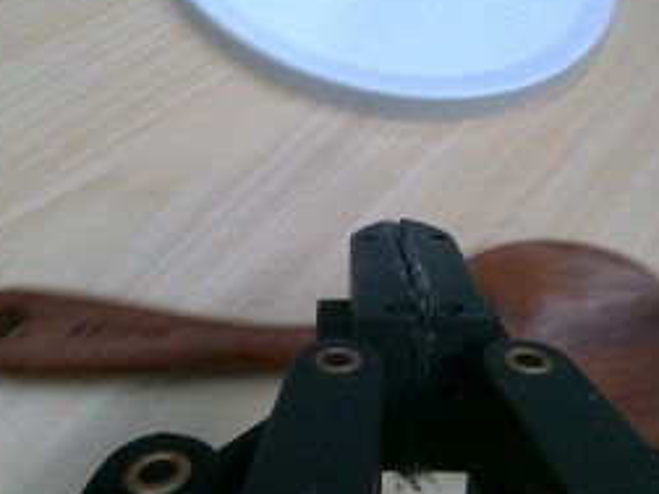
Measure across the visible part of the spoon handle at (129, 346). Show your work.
Real span ~ 1.6 cm
Edges: (129, 307), (129, 369)
Apparent span = 369 - 307 = 62 px
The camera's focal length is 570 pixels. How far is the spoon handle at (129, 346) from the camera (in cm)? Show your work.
Depth = focal length * real span / apparent span = 570 * 1.6 / 62 = 14.7 cm
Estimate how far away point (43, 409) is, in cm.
14.7
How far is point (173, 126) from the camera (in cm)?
19.5
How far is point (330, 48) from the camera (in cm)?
21.8
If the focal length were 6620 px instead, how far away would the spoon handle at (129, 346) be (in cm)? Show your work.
Depth = focal length * real span / apparent span = 6620 * 1.6 / 62 = 170.8 cm
